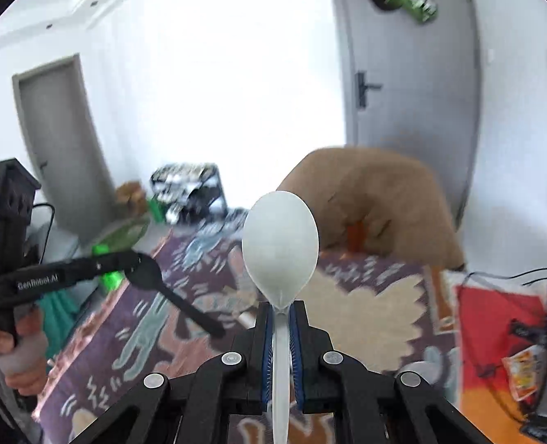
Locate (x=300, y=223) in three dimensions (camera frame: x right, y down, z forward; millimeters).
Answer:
(13, 1, 117)

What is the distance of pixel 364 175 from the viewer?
0.605 meters

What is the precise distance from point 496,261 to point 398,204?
84.2 cm

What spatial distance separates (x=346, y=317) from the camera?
380 millimetres

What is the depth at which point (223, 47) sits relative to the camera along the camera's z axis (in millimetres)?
1423

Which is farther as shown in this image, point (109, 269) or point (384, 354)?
point (384, 354)

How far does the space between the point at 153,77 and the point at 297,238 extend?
227.4 centimetres

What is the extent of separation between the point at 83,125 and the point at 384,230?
280.8cm

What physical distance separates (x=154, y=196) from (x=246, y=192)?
0.921 m

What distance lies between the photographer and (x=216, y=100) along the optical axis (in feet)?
5.512

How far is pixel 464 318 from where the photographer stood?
1.060 feet

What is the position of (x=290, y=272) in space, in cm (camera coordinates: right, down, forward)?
(0.8, 2.3, 11.3)

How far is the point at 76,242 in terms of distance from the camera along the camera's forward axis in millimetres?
1291

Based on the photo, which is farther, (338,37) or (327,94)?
(327,94)

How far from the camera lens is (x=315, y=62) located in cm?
130.0

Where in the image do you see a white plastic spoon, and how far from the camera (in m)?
[280, 251], 0.114 m

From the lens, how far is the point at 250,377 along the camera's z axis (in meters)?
0.069

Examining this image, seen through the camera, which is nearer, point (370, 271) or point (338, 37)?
point (370, 271)

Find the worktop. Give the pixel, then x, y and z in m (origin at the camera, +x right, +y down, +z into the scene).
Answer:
(378,312), at (0.175, 0.148, 0.375)
